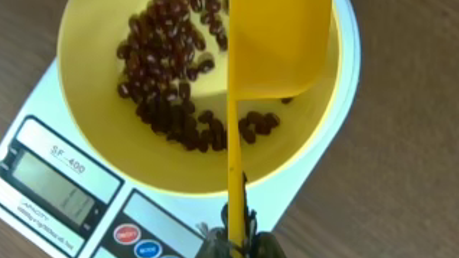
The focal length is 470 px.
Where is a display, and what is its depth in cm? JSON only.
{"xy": [32, 172], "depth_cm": 26.3}
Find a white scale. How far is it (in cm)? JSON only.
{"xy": [116, 228], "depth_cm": 25.6}
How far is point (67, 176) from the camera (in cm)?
26.0
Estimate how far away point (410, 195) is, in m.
0.263
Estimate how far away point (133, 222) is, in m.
0.254
